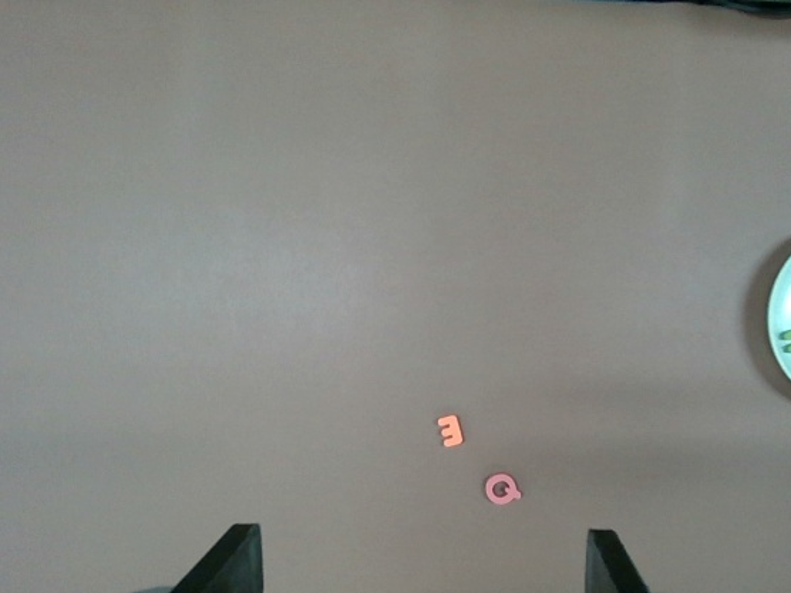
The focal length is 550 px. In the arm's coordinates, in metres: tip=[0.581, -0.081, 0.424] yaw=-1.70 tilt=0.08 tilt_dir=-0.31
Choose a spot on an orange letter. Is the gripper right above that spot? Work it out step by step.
Orange letter: at (450, 430)
Spot straight below the gripper: (445, 403)
Error right in the image ≈ 0.004 m
Error up in the image ≈ -0.029 m
Image right, in the arm's axes = (cos(yaw), sin(yaw)) = (cos(-1.70), sin(-1.70)) = (-0.129, -0.992)
Image up, in the arm's axes = (-sin(yaw), cos(yaw)) = (0.992, -0.129)
Move = error right · image right + error up · image up = 0.004 · (-0.129, -0.992) + (-0.029) · (0.992, -0.129) = (-0.029, 0.000) m
Target = tip + move = (0.581, -0.081) + (-0.029, 0.000) = (0.552, -0.081) m
Distance to move = √((-0.029)² + 0.000²) = 0.029 m
Lined up (within 0.02 m)? 0.029 ≥ 0.02, so no
